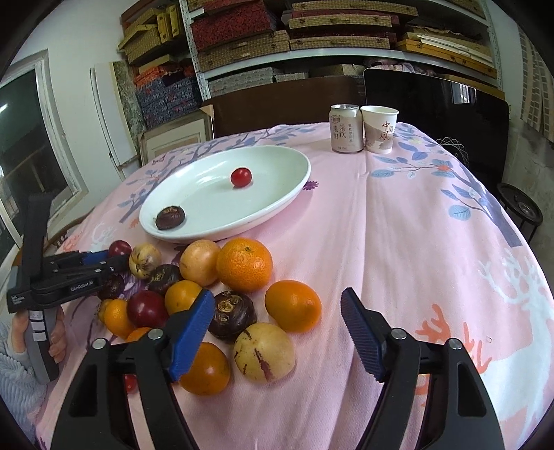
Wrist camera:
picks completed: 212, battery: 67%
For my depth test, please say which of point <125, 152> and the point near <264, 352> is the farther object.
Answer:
Point <125, 152>
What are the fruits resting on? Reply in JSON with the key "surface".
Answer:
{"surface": "table with a patterned pink cloth"}
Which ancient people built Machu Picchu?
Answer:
Machu Picchu was built by the Inca in the 15th century.
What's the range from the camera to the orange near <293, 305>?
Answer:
13.1 cm
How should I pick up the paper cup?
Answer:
Grip it gently around the sides and keep it upright, so it doesn't get crushed or spill.
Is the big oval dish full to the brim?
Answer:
No, it's mostly empty.
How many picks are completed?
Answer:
212 picks have been completed.
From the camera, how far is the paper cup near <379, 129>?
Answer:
31.2 cm
